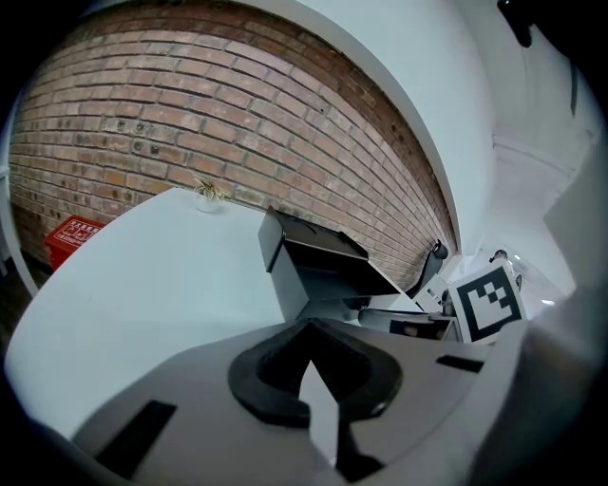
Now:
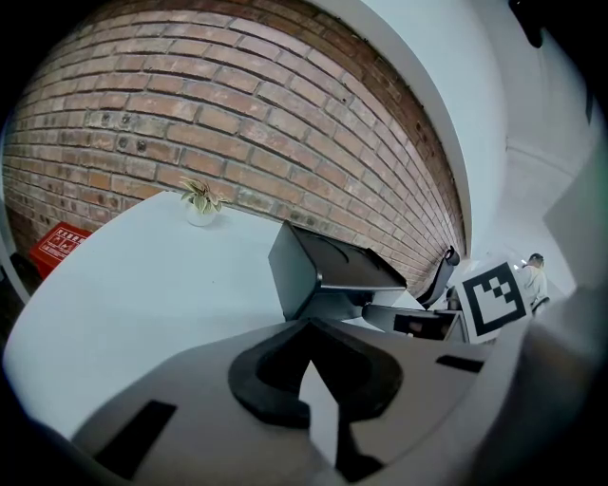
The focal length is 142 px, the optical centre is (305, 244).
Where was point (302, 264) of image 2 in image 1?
[276, 228]
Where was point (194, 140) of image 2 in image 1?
[199, 147]
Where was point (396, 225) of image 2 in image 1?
[377, 217]
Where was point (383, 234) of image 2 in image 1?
[364, 226]
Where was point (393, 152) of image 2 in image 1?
[369, 152]
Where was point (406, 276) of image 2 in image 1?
[391, 267]
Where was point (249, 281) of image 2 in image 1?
[242, 246]
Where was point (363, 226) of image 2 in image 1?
[344, 218]
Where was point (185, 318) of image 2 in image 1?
[199, 260]
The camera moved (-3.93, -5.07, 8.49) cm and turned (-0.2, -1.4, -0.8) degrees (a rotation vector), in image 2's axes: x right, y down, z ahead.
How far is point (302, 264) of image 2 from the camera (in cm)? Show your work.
In image 1: (276, 228)
Lens distortion: small
Corrected for the turn = (276, 228) rotated by (0.2, 1.4, 0.8) degrees = (280, 227)
Shift in y = 227 - 264 = -37 px
Pixels from centre = 227 - 244 = -17 px
Depth = (focal length * move down - pixels from centre * move ahead) / shift = (142 * (-5.07) - (-17) * 8.49) / (-37) = (-719.94 - (-144.33)) / (-37) = -575.61 / (-37) = 15.6 cm
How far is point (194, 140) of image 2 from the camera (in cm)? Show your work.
In image 1: (199, 147)
Lens distortion: too large to triangulate
Estimated depth ≈ 25.5 cm
